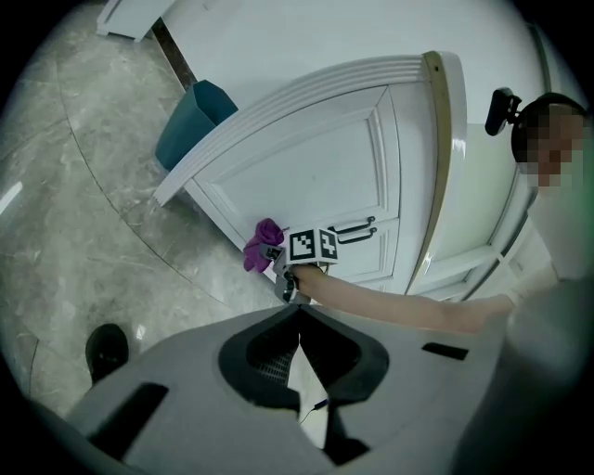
Estimate how far the surface at x=323, y=125 lies from the surface at x=229, y=209 in the physical scene. I need it in centimeters. No need to be exact.
=> 29 cm
what's the gap in depth from the surface at x=275, y=155 to the surface at x=405, y=208
I need it in centimeters. No need to be exact.
=> 4 cm
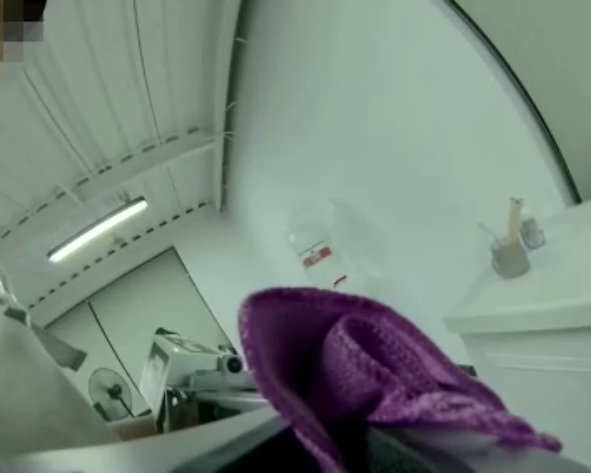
Estimate how far the surface at x=531, y=365 lies from the surface at x=244, y=176 in the physical scene. I need it in centimeters. No need to be exact.
=> 288 cm
what's the gap in depth from the surface at x=531, y=365 to the surface at x=379, y=223
I need it in centimeters. No need to be exact.
=> 100 cm
